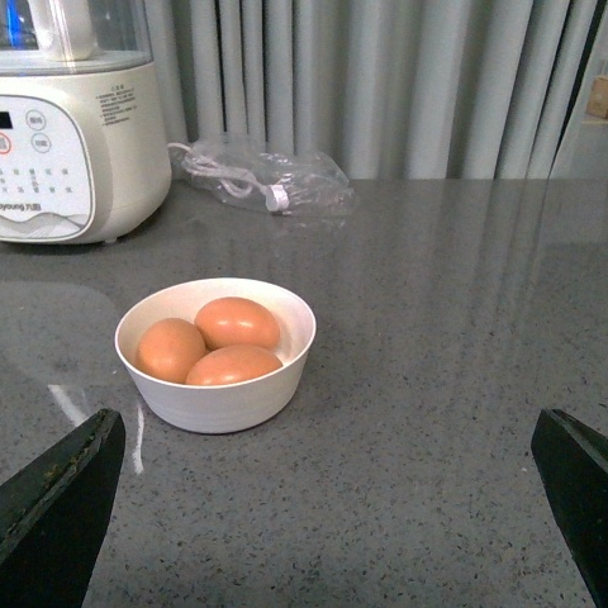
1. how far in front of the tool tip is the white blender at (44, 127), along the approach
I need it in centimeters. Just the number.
36.9
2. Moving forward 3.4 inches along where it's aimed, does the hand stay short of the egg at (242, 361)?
Yes
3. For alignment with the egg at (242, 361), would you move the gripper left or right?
left
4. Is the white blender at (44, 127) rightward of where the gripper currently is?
No
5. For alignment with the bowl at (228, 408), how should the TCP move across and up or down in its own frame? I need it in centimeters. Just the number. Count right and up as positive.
[-3.5, -10.8]
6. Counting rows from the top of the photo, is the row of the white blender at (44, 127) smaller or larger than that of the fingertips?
Smaller
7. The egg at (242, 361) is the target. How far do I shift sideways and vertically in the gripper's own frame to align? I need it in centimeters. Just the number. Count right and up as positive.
[-2.8, -9.2]
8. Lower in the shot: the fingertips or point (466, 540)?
Point (466, 540)
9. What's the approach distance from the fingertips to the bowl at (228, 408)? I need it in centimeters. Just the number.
12.8
